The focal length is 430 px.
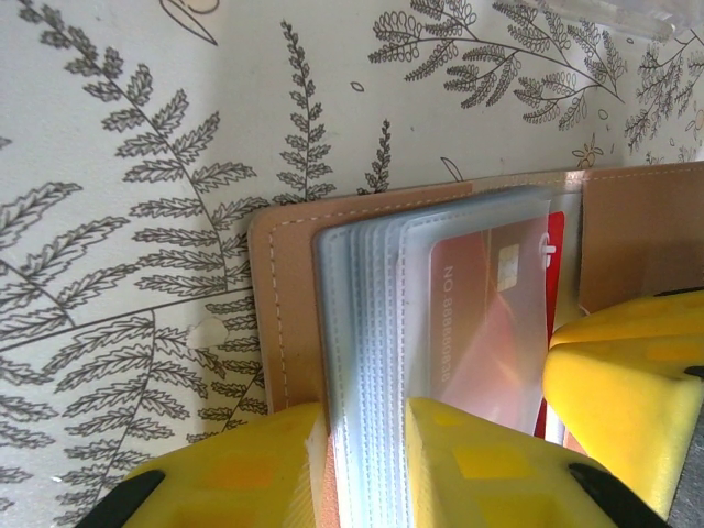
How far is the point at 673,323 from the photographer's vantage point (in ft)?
0.358

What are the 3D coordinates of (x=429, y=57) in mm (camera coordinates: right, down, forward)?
(17, -47, 97)

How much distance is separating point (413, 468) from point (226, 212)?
2.53 inches

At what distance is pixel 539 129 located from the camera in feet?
0.412

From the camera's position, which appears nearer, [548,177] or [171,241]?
[171,241]

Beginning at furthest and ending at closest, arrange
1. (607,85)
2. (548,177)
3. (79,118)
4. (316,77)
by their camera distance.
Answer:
(607,85)
(548,177)
(316,77)
(79,118)

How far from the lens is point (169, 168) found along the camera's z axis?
0.071 meters

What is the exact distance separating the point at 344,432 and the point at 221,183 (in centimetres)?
5.8

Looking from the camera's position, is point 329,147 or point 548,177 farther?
point 548,177

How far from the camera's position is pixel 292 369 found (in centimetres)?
8.5

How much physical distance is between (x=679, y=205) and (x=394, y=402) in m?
0.133

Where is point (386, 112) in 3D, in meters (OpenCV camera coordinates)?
(0.007, -0.033, 0.093)

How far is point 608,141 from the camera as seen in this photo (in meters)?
0.150

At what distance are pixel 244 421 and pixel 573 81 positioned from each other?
0.438 ft

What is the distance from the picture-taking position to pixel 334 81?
0.085 m

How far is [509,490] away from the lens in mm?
58

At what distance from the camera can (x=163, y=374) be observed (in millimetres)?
76
